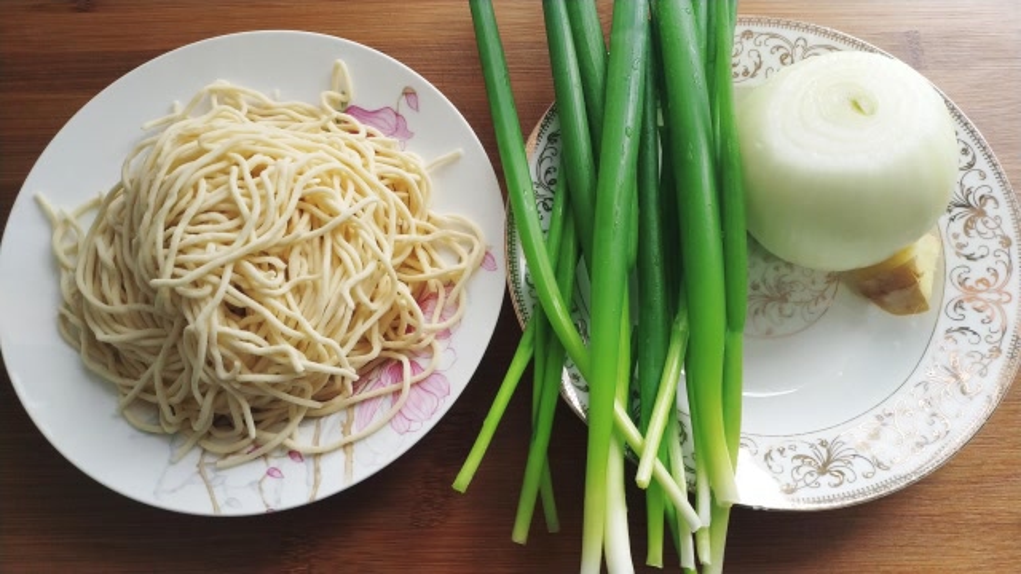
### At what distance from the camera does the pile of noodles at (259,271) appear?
around 52.8 cm

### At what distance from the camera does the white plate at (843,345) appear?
around 55.3 cm

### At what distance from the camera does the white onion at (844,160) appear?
around 50.5 cm

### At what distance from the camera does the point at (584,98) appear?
around 53.7 cm

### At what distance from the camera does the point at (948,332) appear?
around 54.4 cm

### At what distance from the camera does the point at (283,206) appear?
around 53.5 cm

